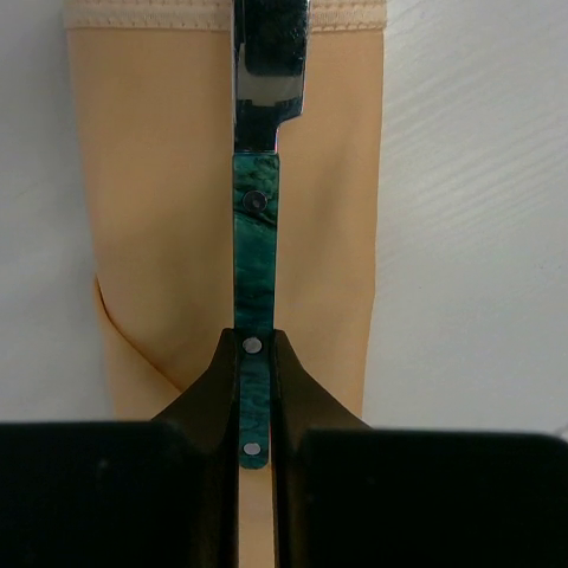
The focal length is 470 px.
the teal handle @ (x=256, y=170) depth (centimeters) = 11
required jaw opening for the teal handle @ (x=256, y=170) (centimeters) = 1
